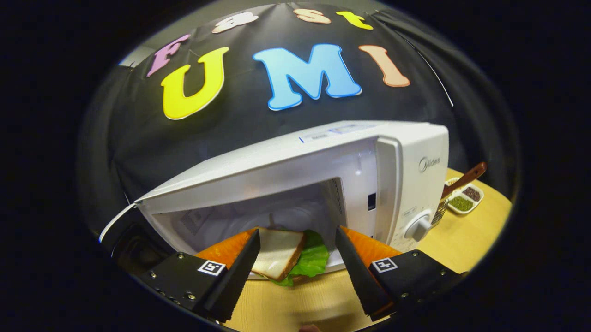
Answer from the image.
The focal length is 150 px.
* **distance from camera to pixel (251, 73):** 38 cm
* **larger camera distance pixel (373, 269) or the open microwave seen at (406, 166):** the open microwave seen at (406, 166)
* **lens-to-pixel (384, 225) distance:** 12 cm
* **the open microwave seen at (406, 166) / pixel (262, 138) distance:** 41 cm
* **Euclidean distance pixel (251, 73) to pixel (260, 97):** 12 cm
